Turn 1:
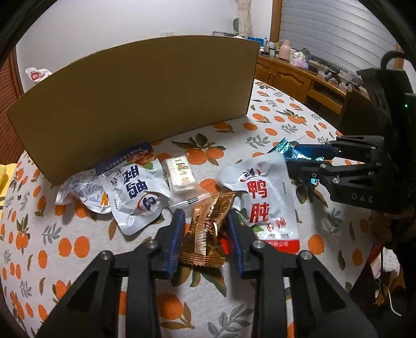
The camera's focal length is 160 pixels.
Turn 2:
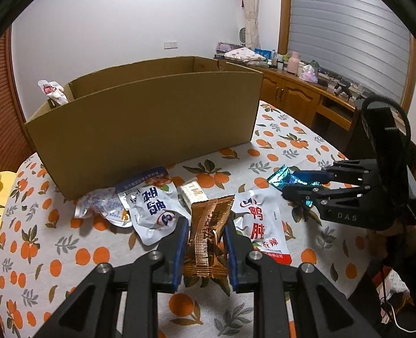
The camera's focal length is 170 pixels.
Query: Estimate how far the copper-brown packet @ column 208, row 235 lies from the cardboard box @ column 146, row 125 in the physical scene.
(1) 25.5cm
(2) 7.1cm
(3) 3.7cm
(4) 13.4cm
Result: 4
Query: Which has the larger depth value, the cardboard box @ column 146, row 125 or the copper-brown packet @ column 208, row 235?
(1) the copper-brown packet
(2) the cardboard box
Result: 2
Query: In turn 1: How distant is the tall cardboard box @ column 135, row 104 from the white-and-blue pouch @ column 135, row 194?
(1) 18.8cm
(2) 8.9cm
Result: 2
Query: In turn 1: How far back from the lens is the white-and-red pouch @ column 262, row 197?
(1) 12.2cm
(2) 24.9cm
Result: 1
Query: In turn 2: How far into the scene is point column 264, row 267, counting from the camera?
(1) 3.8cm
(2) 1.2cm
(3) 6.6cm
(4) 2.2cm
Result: 3
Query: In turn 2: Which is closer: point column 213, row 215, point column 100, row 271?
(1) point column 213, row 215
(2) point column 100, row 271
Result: 2
